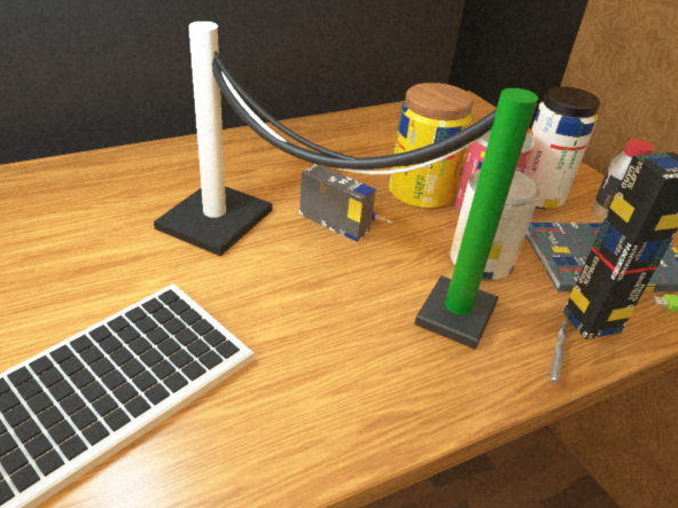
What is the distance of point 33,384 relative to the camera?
48.6 centimetres

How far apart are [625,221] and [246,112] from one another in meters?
0.379

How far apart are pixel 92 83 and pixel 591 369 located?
0.765m

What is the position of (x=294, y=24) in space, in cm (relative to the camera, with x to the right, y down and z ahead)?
(-7.4, -37.5, 94.9)

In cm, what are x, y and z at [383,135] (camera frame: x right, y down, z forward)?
(7.1, -18.9, 93.6)

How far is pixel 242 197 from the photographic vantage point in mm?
739

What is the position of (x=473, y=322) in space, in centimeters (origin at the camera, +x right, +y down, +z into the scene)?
(13.5, 6.9, 59.5)

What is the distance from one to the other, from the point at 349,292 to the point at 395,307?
52 mm

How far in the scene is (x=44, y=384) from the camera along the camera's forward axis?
0.489 metres

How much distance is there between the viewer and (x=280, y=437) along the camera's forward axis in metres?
0.488

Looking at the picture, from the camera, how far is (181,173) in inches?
31.51

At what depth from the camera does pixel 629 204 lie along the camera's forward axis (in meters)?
0.532

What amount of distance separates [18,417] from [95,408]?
59 mm

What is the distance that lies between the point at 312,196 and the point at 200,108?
0.574 feet

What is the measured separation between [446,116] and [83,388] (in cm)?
48.9

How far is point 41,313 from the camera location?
573 millimetres

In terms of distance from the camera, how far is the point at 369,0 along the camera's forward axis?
98.8 centimetres

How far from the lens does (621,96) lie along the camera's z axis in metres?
1.118
